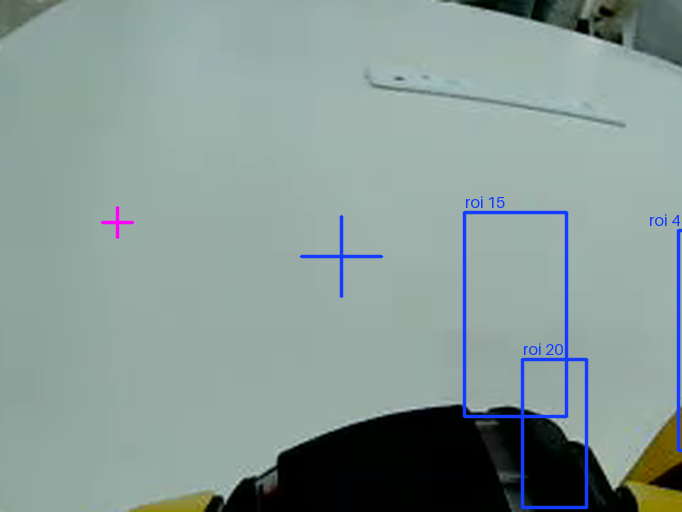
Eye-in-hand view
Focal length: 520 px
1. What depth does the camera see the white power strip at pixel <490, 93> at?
48.4 centimeters.
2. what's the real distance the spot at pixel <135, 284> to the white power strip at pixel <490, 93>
39.7 centimeters.
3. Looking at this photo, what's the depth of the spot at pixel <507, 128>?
41.6 centimeters.
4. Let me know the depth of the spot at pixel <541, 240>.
28.6 centimeters.
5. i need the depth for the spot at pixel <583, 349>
21.7 centimeters.
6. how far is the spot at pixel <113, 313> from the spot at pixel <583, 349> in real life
21.0 centimeters.
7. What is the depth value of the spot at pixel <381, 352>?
20.8 centimeters.
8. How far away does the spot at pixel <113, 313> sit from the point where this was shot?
20.6 centimeters.
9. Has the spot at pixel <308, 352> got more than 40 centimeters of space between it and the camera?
No.
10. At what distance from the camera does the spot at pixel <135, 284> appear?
22.0 centimeters.
